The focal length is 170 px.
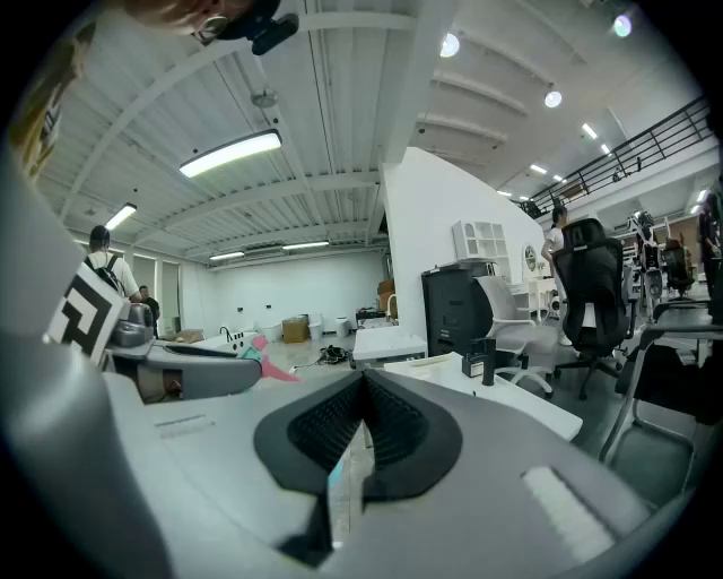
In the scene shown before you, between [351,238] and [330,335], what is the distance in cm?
300.3

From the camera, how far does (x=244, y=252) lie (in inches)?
174.34

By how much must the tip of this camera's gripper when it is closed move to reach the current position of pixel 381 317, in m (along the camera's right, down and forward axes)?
(0.236, 0.367, 2.184)

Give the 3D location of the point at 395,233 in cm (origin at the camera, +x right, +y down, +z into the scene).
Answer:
(32.4, -54.4, 170.0)

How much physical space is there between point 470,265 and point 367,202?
98.82 inches

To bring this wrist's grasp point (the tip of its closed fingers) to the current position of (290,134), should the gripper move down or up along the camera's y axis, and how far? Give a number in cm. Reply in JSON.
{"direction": "up", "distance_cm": 163.2}

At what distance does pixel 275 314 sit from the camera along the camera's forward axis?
197.98 inches

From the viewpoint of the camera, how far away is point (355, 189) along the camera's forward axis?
8.616 feet

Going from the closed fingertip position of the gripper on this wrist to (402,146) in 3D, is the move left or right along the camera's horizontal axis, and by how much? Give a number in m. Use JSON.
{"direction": "right", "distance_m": 0.403}

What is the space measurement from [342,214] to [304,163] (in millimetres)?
1658

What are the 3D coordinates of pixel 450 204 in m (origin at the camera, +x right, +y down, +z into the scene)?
(1.442, -1.384, 2.538)

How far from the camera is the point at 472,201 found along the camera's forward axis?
2605 millimetres

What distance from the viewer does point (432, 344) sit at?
1579mm

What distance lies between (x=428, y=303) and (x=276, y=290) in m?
4.826

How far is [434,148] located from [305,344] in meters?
7.101

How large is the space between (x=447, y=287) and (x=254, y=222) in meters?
3.797

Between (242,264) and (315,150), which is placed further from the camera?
(242,264)

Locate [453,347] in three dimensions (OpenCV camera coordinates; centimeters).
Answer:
(76.0, 52.4, 131.6)

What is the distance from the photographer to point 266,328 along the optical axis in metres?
4.701

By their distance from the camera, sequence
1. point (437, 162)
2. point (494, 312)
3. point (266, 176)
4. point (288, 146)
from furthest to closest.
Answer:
1. point (437, 162)
2. point (266, 176)
3. point (288, 146)
4. point (494, 312)

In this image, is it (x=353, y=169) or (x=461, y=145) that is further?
(x=461, y=145)

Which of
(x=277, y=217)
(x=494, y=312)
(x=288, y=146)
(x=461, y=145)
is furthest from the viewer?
(x=461, y=145)

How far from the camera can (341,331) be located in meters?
4.822

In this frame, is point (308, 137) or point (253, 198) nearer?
point (308, 137)

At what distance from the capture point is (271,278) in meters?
5.026

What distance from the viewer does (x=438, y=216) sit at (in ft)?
8.346

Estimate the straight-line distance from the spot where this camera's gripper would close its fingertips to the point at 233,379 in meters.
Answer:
0.101
